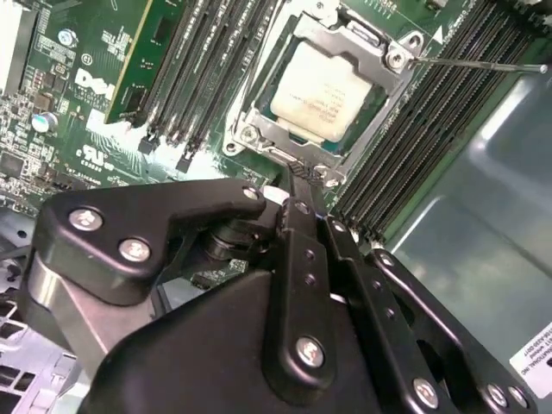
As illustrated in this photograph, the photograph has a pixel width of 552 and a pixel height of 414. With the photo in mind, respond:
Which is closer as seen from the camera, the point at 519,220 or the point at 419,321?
the point at 419,321

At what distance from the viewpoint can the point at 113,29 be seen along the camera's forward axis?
0.162 m

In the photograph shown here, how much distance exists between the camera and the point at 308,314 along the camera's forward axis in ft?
0.234

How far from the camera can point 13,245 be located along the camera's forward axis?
0.200 metres

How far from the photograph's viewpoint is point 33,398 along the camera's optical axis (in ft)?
0.601

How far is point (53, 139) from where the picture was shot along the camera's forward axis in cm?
18.3

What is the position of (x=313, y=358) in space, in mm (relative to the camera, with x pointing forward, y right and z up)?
(62, 7, -28)

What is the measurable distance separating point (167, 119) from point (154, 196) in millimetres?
105

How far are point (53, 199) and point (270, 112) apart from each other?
127 mm

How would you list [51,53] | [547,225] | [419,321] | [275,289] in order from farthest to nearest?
[51,53] → [547,225] → [419,321] → [275,289]

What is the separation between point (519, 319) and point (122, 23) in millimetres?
216

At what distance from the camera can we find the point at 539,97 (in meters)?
0.174

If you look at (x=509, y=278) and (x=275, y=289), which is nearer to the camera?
(x=275, y=289)

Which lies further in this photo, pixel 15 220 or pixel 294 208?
pixel 15 220

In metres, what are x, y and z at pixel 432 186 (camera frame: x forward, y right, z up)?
(0.208, 0.097, 0.011)

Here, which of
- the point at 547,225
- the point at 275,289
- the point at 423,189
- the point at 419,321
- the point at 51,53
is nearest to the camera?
the point at 275,289

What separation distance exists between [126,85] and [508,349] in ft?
0.623

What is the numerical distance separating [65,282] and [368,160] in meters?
0.168

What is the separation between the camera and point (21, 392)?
0.183 m

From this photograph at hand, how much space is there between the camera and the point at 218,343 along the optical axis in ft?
0.207

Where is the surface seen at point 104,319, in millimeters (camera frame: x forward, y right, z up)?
(64, -32, -21)

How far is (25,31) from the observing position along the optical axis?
0.157 m
